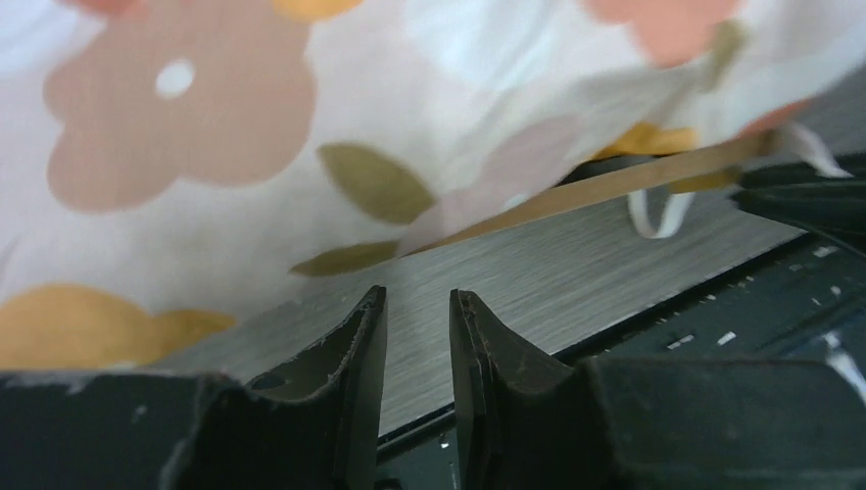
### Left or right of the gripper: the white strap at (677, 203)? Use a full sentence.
The white strap at (677, 203) is positioned to the gripper's right.

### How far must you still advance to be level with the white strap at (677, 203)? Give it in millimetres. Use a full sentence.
In the gripper's forward direction, the gap from the tips to the white strap at (677, 203) measures 113 mm.

